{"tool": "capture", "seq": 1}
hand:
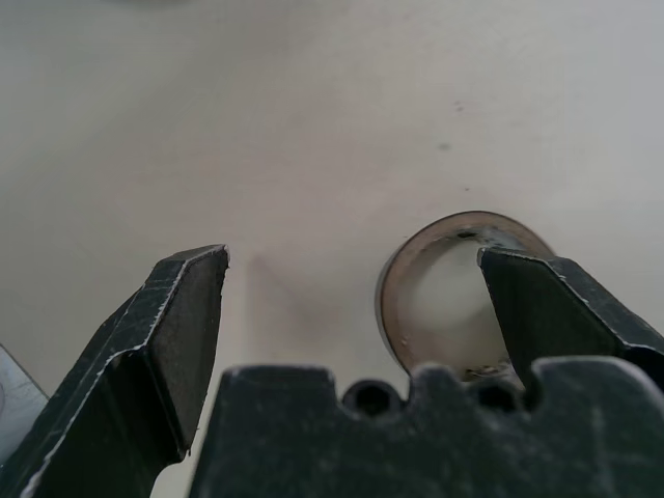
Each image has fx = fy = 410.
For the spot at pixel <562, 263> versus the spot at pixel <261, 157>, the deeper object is the spot at pixel <261, 157>.
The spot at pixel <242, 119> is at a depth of 118 mm.
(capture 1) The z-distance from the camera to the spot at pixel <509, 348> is 91 mm.
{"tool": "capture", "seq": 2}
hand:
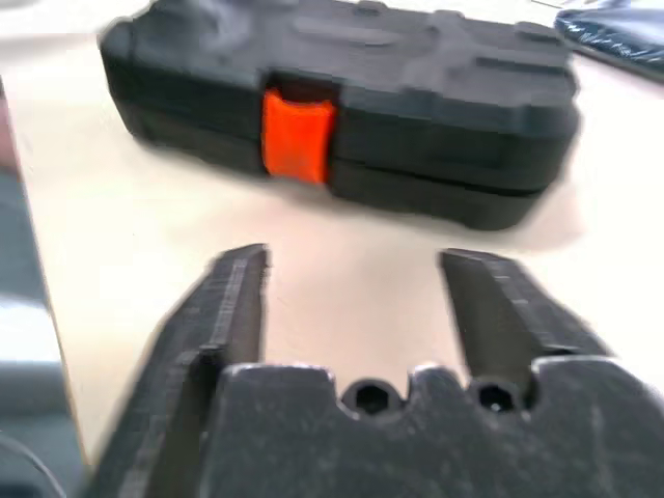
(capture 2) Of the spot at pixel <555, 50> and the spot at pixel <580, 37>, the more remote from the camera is the spot at pixel <580, 37>.
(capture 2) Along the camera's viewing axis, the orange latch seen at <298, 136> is 182 mm out.
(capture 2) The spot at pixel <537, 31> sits 220 mm from the camera.
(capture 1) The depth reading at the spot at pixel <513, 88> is 120 mm.
